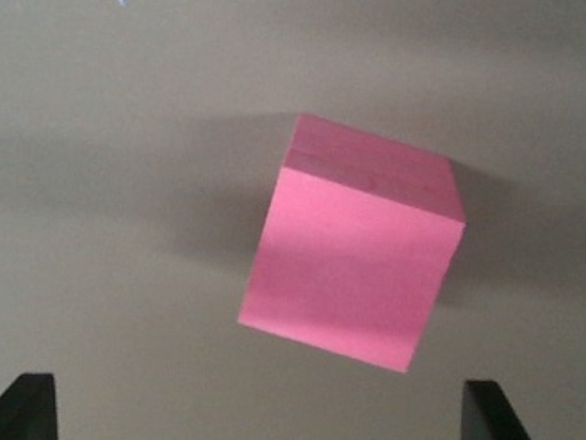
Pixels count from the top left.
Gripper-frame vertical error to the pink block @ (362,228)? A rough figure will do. Up by 0.03 m
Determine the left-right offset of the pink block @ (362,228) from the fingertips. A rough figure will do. Right by 0.03 m
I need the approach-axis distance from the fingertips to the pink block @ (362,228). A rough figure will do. About 0.06 m
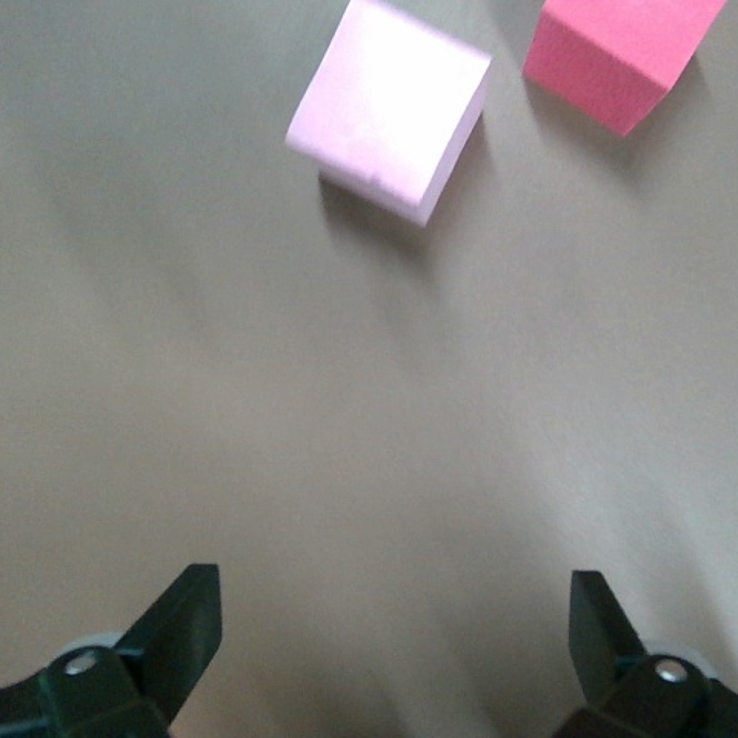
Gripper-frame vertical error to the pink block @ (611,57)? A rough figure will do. Up by 0.18 m
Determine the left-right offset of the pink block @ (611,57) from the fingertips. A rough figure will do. Right by 0.08 m
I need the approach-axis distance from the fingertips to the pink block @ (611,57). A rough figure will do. About 0.08 m
